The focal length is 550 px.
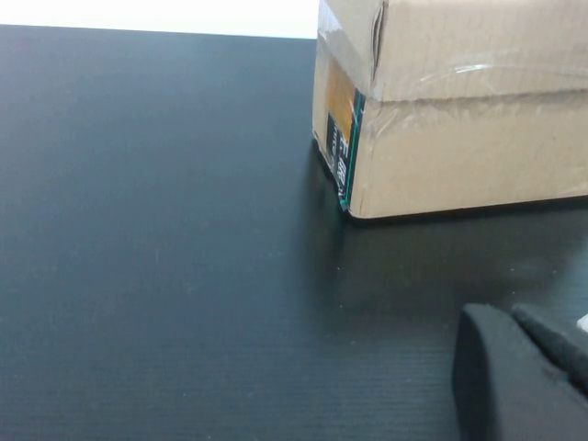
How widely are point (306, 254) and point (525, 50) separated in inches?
6.22

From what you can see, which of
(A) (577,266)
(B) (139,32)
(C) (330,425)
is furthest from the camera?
(B) (139,32)

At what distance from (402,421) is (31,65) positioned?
0.448m

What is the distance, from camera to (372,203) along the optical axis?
343 millimetres

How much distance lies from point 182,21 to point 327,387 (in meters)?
0.451

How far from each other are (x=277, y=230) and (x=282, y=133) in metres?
0.115

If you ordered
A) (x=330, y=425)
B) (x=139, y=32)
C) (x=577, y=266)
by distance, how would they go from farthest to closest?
1. (x=139, y=32)
2. (x=577, y=266)
3. (x=330, y=425)

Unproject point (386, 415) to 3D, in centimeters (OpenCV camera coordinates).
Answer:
(4.2, 8.3, 24.7)

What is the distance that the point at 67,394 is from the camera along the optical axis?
251 mm

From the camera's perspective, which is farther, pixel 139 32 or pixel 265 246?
pixel 139 32

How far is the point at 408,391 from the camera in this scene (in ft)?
0.842

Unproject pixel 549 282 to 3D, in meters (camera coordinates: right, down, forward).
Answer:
(0.146, 0.031, 0.315)

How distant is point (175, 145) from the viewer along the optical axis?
16.14 inches

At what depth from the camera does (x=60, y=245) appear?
32.5cm

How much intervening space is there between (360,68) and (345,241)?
0.333 ft

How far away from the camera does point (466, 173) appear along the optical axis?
341 mm

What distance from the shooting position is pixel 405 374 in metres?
0.264

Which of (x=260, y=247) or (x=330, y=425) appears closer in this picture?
(x=330, y=425)

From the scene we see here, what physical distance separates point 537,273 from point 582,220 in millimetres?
67

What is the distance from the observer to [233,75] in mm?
501

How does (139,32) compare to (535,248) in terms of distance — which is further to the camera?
(139,32)

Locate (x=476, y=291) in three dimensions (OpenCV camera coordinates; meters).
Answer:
(0.102, 0.035, 0.307)

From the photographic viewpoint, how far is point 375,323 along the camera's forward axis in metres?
0.286
